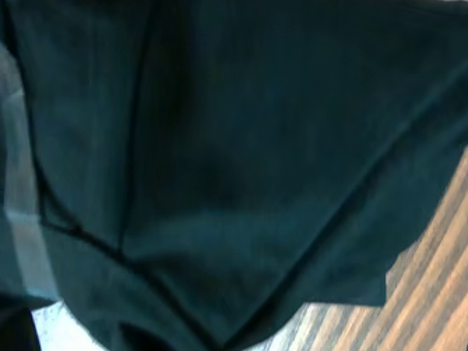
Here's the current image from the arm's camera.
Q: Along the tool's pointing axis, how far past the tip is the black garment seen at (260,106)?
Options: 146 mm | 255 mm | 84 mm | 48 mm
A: 48 mm
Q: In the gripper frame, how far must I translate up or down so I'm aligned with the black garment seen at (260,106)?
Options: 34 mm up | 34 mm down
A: 34 mm up
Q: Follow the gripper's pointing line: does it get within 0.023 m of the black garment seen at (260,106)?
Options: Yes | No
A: No
